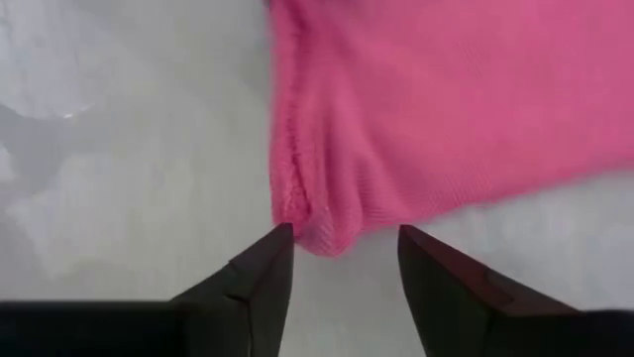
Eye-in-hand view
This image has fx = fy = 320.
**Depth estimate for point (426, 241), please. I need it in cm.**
roughly 9.0 centimeters

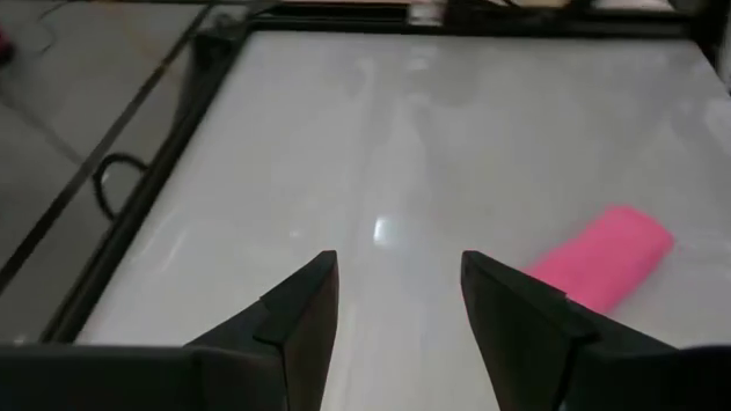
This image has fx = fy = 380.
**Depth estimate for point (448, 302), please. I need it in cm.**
roughly 37.3 centimeters

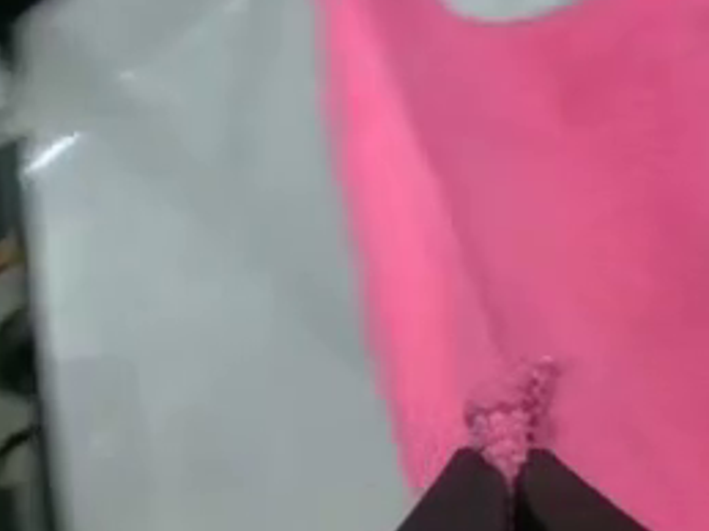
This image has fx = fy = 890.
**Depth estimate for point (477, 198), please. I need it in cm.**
roughly 32.2 centimeters

